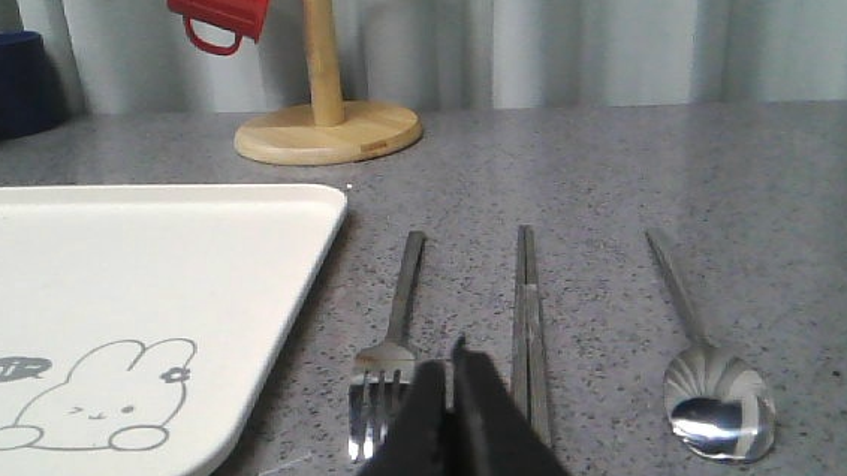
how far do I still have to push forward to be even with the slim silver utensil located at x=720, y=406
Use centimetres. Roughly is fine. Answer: About 12 centimetres, forward only.
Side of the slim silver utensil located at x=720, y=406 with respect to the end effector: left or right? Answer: From what I can see, right.
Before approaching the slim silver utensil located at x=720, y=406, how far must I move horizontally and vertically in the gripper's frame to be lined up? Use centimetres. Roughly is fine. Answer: The gripper should go 9 centimetres to the right and 8 centimetres down.
